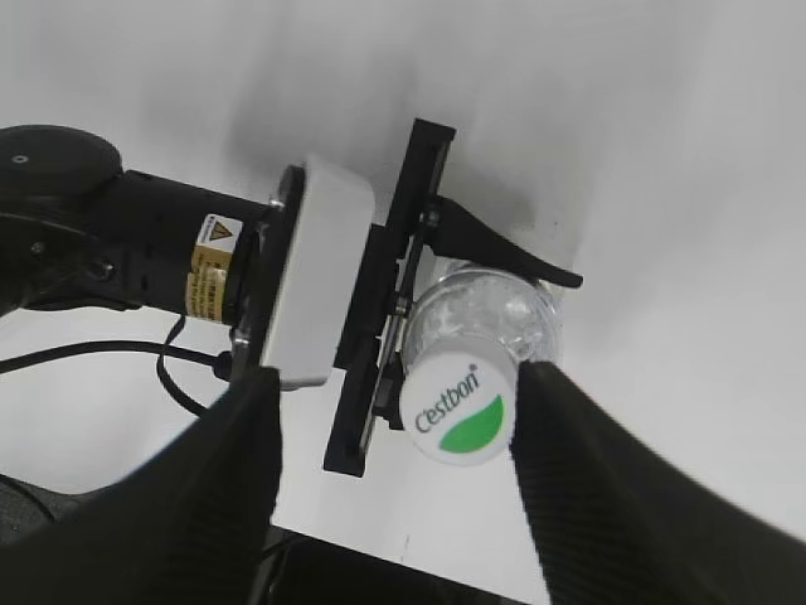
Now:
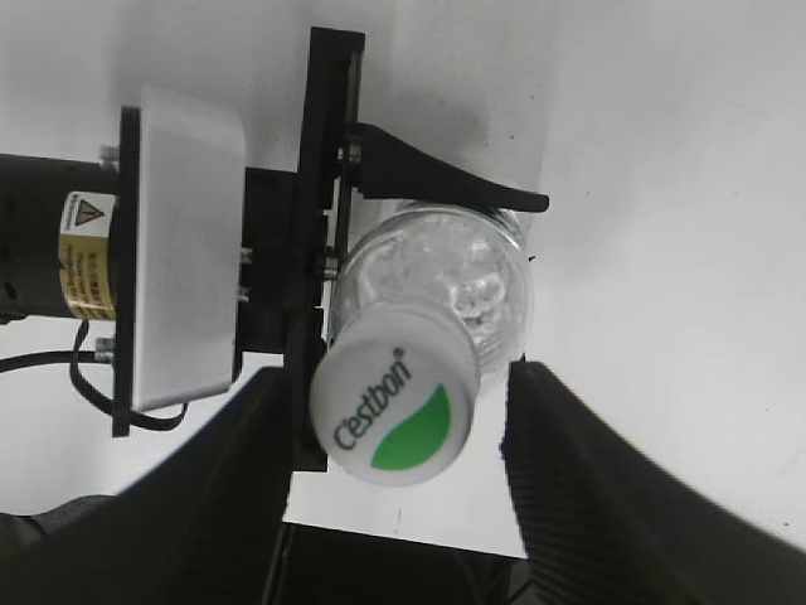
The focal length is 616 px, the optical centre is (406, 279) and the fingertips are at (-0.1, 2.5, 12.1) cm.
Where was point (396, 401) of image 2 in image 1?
[465, 402]
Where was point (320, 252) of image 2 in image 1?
[393, 292]
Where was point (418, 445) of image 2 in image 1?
[476, 436]
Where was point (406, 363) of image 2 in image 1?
[476, 376]
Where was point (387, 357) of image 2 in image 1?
[464, 369]
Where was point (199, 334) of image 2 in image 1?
[313, 338]
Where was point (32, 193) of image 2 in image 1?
[177, 211]
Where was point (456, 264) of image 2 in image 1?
[506, 316]
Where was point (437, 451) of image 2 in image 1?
[488, 444]
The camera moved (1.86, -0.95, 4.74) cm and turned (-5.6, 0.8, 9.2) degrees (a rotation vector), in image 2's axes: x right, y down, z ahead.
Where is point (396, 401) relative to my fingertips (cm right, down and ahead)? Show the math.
Match in image 1: (465, 402)
Lens distortion: small
Without the rotation = (465, 402) rotated by (5.6, -0.8, -9.2) degrees = (469, 330)
Shift in x = 469 − 396 = 73 px
Pixels from centre = 469 − 406 = 63 px
Depth = (focal length × move right − pixels from centre × move ahead) / shift = (616 × 1.86 − 63 × 4.74) / 73 = (1145.76 − 298.62) / 73 = 847.14 / 73 = 11.6 cm
Right of the camera = (x − centre x) × depth / focal length = (396 − 406) × 11.6 / 616 = -0.2 cm
Down from the camera = (y − centre y) × depth / focal length = (401 − 279) × 11.6 / 616 = 2.3 cm
Offset = (right, down, depth) − fingertips = (-0.2, 2.3, 11.6) − (-0.1, 2.5, 12.1) = (-0.1, -0.2, -0.5) cm
Would closing now pinch that exact spot? yes
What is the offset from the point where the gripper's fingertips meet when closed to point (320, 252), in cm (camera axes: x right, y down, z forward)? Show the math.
Match in image 1: (393, 292)
Lens distortion: small
Without the rotation = (393, 292) rotated by (5.6, -0.8, -9.2) degrees = (382, 235)
Shift in x = 382 − 320 = 62 px
Pixels from centre = 382 − 406 = -24 px
Depth = (focal length × move right − pixels from centre × move ahead) / shift = (616 × 1.86 − (-24) × 4.74) / 62 = (1145.76 − (-113.76)) / 62 = 1259.52 / 62 = 20.3 cm
Right of the camera = (x − centre x) × depth / focal length = (320 − 406) × 20.3 / 616 = -2.8 cm
Down from the camera = (y − centre y) × depth / focal length = (252 − 279) × 20.3 / 616 = -0.9 cm
Offset = (right, down, depth) − fingertips = (-2.8, -0.9, 20.3) − (-0.1, 2.5, 12.1) = (-2.7, -3.4, 8.2) cm
Would closing now pinch that exact spot? no
